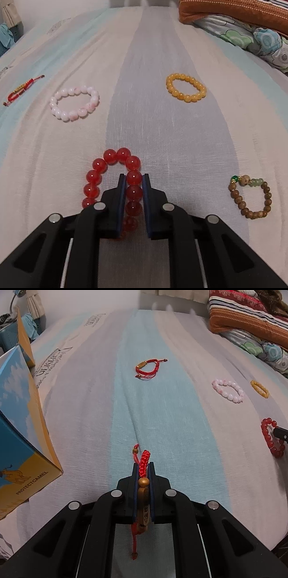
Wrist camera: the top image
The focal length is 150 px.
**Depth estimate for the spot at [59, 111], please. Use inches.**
6.5 inches

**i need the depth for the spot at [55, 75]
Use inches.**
9.1 inches

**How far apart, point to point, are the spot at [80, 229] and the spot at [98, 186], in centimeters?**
7.5 centimeters

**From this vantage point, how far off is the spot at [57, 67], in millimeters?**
253 millimeters

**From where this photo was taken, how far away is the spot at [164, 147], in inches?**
6.0 inches

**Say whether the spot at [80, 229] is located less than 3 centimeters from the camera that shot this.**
no

